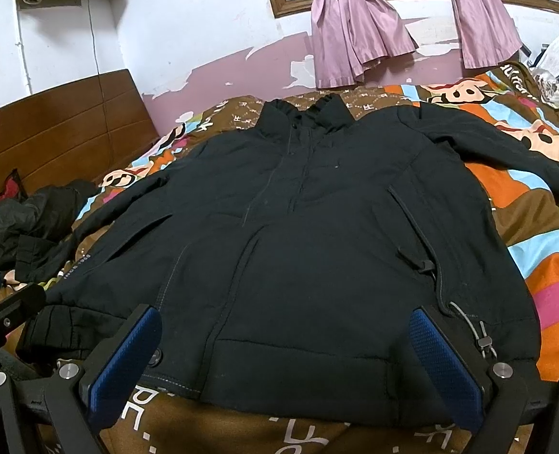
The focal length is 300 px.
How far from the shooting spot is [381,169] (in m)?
0.359

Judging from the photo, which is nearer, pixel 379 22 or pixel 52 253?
pixel 52 253

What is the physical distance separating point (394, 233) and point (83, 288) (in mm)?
253

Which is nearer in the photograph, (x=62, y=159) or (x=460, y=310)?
(x=460, y=310)

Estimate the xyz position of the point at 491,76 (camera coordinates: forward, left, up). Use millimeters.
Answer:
(929, -937, 667)

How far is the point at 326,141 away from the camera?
56.8cm

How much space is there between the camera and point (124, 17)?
1213 millimetres

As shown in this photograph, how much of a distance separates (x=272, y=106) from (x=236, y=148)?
0.151 metres

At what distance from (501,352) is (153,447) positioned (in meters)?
0.225

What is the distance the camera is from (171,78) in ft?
4.626

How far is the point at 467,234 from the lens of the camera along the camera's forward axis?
239mm

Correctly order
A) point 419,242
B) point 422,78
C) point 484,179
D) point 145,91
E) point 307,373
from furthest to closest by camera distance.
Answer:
point 145,91
point 422,78
point 484,179
point 419,242
point 307,373

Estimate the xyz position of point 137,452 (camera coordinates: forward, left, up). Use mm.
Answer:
(114, 80, -126)

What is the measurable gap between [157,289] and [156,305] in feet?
0.047

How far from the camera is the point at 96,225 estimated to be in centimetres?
46.9

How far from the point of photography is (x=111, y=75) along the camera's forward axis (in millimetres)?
1192

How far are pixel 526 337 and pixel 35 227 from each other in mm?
839

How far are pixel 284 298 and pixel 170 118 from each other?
1.652m

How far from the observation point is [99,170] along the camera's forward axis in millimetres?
1121

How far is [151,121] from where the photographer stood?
4.903 ft

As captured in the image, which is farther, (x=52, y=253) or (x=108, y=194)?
(x=108, y=194)

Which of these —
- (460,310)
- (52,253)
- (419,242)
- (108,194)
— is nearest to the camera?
(460,310)

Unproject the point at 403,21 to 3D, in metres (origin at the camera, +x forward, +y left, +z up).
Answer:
(1.039, -0.571, 0.956)
